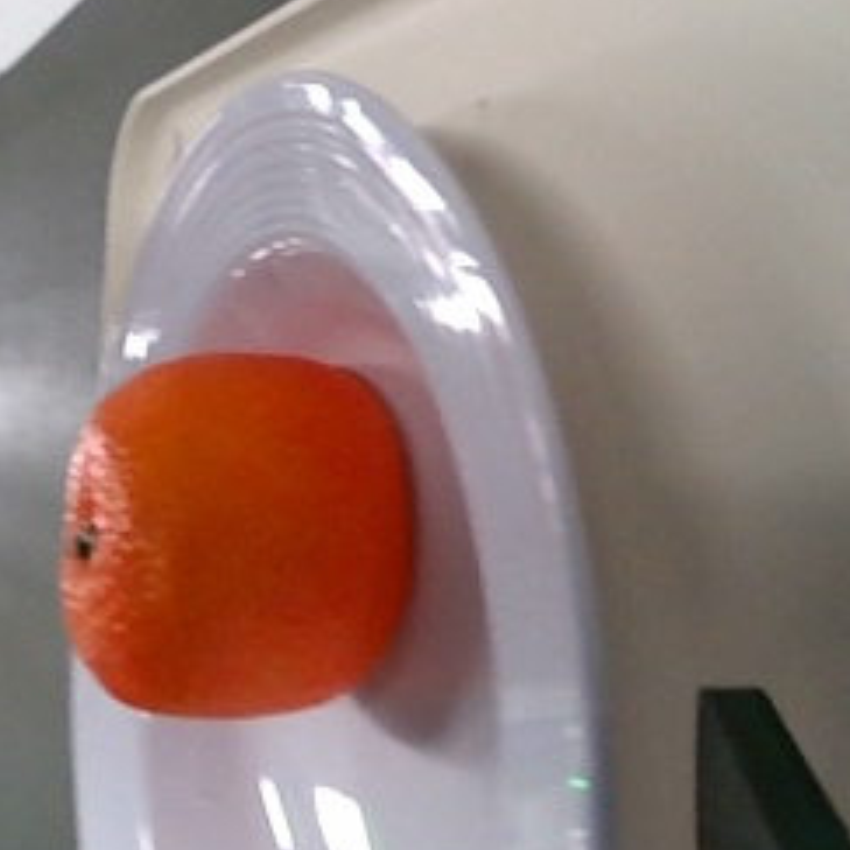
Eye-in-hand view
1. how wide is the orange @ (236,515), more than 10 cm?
No.
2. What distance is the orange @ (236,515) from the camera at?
0.234 m.
